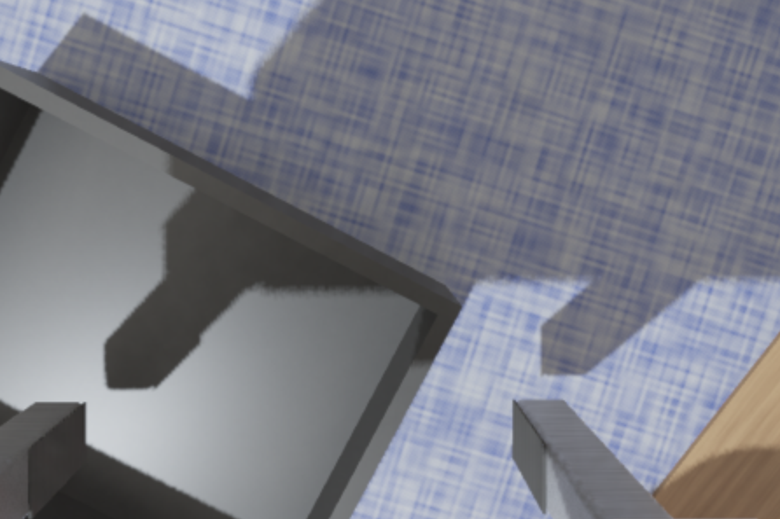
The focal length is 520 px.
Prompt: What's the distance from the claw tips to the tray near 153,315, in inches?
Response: 2.1 inches

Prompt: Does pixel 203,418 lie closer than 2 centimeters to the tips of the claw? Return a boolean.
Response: false

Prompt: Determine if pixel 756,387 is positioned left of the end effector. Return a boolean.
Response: false

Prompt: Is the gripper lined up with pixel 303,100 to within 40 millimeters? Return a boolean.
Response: false

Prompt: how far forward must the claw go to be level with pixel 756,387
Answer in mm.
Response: 20 millimeters

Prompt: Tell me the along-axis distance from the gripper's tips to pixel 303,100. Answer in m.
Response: 0.021 meters

